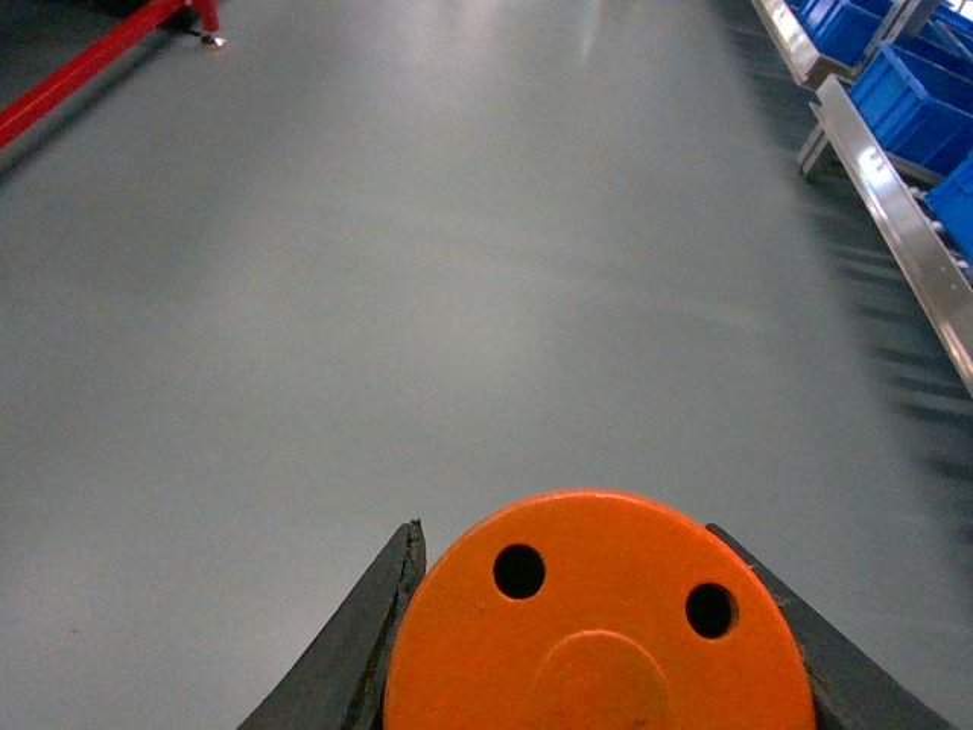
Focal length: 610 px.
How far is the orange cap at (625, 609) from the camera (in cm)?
6.8
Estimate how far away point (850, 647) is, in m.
0.066
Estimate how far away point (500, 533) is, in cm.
6.8
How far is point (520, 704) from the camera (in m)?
0.063
